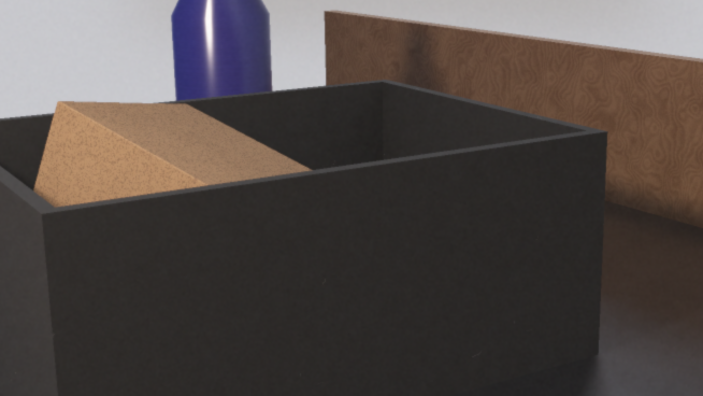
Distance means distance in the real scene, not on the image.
Quick check: how far is pixel (697, 376) from pixel (184, 9)? around 527 mm
Could you tell me how far apart pixel (339, 157) and pixel (211, 383) really are? around 388 mm
What is the distance between the camera and pixel (339, 157)? around 1033 mm
Report the point-to-point distance between pixel (357, 104) and pixel (144, 212). around 422 mm
Please tell me the depth of pixel (697, 376) as seen from the camera. around 801 mm
